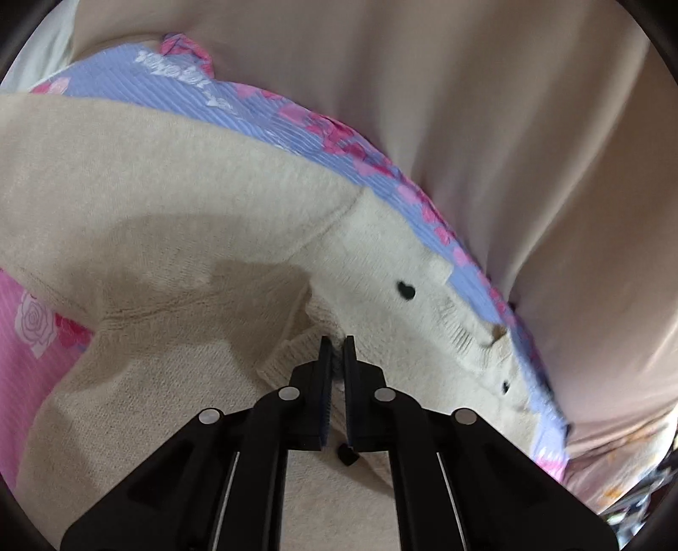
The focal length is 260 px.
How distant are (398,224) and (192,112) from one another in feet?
0.728

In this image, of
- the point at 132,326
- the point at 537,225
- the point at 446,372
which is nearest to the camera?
the point at 132,326

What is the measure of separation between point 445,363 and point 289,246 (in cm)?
16.9

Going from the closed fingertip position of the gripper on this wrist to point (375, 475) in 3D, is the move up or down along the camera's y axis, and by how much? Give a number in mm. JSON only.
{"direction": "down", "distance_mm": 106}

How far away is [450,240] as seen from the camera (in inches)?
13.41

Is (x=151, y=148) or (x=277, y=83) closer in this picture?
(x=151, y=148)

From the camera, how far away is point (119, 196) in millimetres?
117

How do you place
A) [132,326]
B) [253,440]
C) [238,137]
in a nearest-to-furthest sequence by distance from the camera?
[253,440], [132,326], [238,137]

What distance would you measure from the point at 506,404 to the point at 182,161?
16.82 inches

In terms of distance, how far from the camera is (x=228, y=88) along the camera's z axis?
21.5cm

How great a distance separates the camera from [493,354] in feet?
0.859

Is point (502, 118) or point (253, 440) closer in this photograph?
point (253, 440)

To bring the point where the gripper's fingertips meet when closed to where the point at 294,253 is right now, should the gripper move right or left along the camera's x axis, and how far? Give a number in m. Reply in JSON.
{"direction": "left", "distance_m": 0.029}

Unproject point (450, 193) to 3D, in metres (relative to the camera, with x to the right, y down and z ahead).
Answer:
(0.149, -0.111, 0.311)

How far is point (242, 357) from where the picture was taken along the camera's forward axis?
0.433 feet

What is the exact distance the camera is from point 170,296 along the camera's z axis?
121mm

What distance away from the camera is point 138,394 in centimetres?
9.3

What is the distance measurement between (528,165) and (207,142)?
1.023 feet

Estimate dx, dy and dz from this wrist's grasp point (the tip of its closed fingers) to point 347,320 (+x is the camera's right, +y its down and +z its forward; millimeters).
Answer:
(7, -4, 49)

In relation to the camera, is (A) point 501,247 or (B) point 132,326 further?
(A) point 501,247

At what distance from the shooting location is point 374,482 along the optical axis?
0.143 metres

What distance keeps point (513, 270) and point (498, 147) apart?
18.6 centimetres

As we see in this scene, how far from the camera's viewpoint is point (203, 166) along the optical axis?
6.28 inches

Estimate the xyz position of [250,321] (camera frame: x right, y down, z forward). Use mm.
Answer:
(-50, 25, 142)

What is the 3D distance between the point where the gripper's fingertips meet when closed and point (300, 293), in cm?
4.8

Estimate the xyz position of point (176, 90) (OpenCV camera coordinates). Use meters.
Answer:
(-0.156, -0.181, 0.168)

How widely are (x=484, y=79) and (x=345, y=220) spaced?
0.213 m
